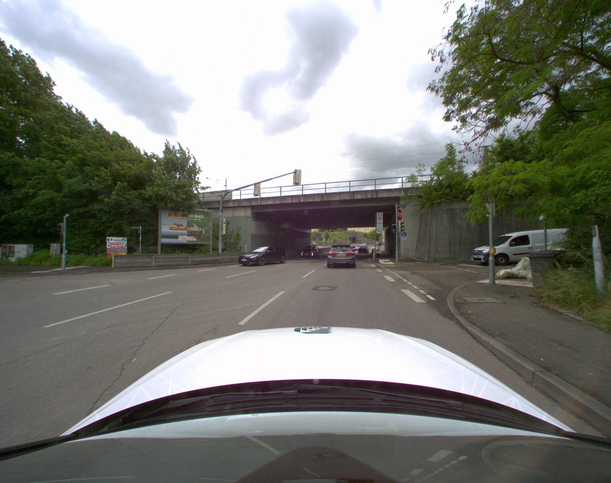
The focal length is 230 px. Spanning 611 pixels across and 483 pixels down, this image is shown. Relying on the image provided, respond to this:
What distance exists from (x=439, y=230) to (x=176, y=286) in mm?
16922

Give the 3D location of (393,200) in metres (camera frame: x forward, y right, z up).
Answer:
(20.63, 7.58, 3.57)

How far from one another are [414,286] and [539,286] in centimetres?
301

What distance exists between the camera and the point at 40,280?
10.3 metres

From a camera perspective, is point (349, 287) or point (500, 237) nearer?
point (349, 287)

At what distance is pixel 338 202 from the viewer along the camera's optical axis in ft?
71.8

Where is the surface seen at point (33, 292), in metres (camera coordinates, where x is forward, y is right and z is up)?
(7.44, -8.99, -1.67)

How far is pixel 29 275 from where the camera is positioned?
42.5 feet

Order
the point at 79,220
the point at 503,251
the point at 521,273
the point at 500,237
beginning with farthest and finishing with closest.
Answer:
the point at 79,220 > the point at 500,237 > the point at 503,251 > the point at 521,273

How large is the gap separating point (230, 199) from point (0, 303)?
79.0 ft

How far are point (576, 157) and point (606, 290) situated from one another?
14.5 feet

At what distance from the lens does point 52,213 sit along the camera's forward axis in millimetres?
17494

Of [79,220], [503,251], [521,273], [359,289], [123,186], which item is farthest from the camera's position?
[79,220]

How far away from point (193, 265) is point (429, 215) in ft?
58.9

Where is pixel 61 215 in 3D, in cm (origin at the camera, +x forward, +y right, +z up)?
(1729, -1875, 182)

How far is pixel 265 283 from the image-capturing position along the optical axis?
8832 millimetres

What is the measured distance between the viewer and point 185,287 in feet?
26.1

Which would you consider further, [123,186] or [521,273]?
[123,186]

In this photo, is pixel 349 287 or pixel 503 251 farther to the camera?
pixel 503 251

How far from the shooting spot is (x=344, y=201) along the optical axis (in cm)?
2161

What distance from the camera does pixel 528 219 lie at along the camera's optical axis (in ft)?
18.2

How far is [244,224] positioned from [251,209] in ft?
5.76

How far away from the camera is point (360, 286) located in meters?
7.87
